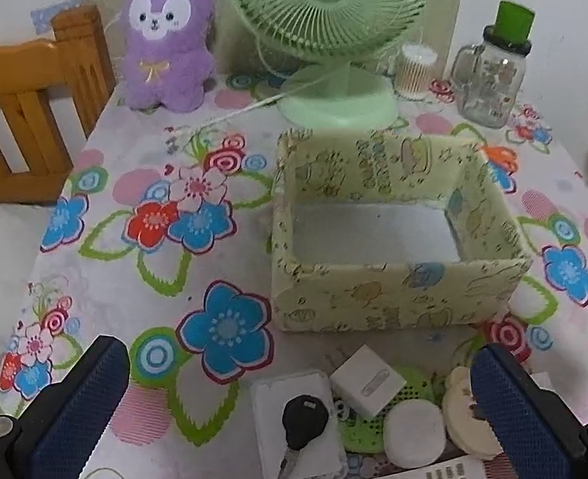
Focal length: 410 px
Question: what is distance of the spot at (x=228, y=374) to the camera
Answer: 32.2 cm

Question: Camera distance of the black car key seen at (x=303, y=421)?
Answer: 26.3 cm

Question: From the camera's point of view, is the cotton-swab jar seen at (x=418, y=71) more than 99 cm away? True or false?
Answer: False

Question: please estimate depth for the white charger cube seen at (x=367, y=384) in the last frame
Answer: 28.8 cm

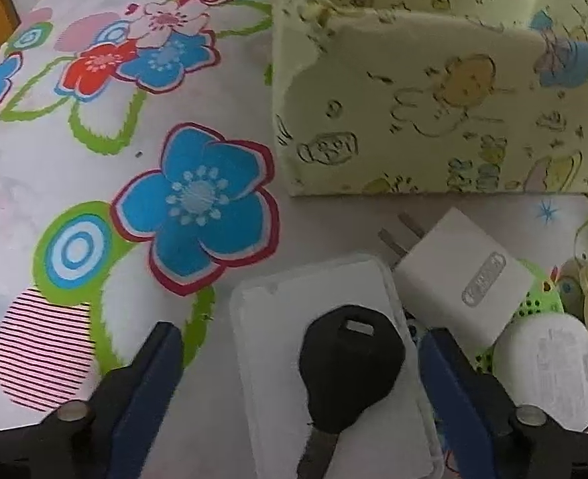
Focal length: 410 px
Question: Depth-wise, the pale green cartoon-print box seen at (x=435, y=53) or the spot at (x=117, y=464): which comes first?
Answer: The spot at (x=117, y=464)

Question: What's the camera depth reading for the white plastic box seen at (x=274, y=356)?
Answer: 12.9 cm

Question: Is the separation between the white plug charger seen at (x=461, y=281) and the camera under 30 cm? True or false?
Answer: True

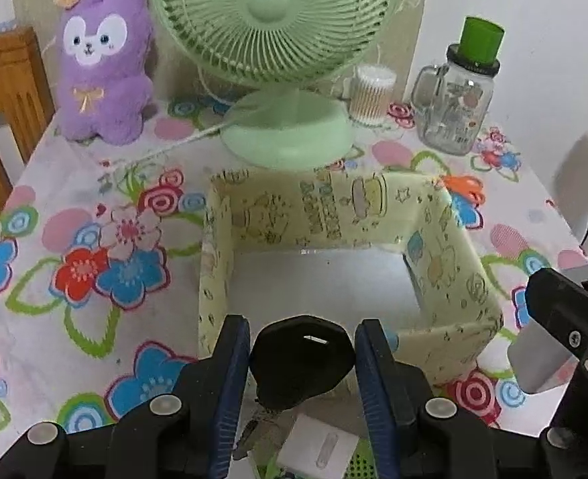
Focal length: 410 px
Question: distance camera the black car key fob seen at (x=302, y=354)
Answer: 10.9 cm

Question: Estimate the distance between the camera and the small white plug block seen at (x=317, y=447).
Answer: 24.9 cm

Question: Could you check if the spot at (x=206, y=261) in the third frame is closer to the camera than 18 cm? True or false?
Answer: False

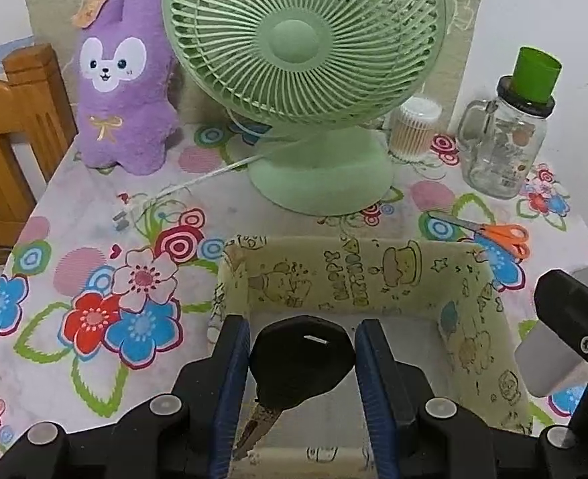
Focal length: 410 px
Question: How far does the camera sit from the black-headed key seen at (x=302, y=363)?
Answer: 10.9 cm

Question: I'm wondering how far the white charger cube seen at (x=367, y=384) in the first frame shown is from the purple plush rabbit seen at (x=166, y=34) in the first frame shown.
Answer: 46.9 cm

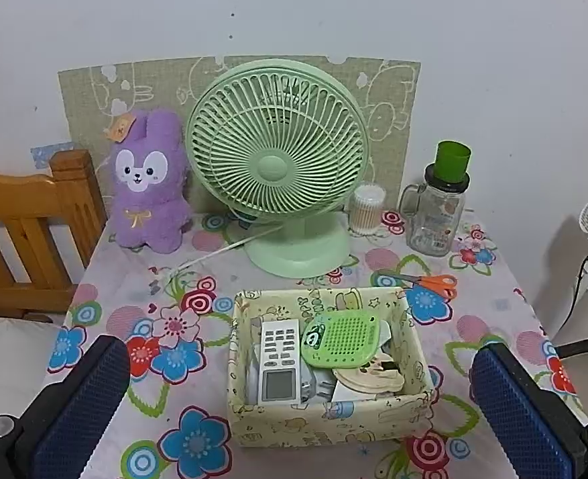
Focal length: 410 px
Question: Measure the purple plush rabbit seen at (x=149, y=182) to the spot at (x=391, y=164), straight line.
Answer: 41.7 cm

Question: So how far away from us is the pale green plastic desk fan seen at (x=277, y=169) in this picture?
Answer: 45.5 cm

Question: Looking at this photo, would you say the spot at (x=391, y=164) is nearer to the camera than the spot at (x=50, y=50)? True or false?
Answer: False

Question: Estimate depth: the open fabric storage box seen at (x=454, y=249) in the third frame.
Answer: 30.5 cm

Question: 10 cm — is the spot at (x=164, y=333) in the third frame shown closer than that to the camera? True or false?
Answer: False

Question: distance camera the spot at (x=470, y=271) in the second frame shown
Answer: 14.1 cm

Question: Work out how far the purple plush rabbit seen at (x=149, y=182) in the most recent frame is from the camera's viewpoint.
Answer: 60.0 cm

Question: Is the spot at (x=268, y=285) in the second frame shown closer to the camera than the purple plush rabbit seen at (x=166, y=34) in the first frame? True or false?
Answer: True

